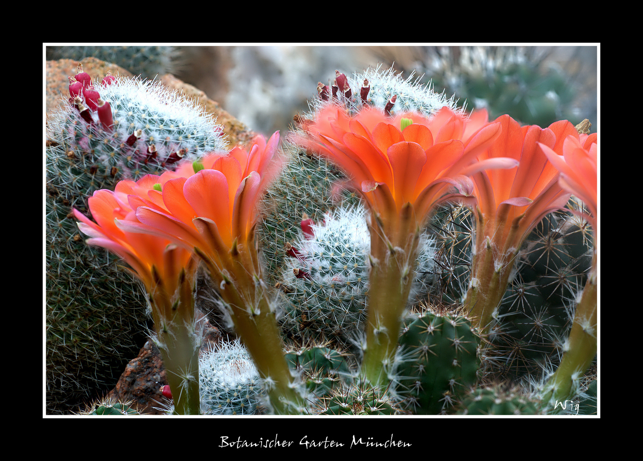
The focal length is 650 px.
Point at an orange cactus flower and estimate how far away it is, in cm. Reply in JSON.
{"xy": [225, 243], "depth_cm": 20.1}
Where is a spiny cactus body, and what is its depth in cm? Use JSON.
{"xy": [94, 272], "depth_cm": 25.9}
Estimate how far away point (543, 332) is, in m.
0.230
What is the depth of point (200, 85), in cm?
29.9
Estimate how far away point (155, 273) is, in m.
0.208
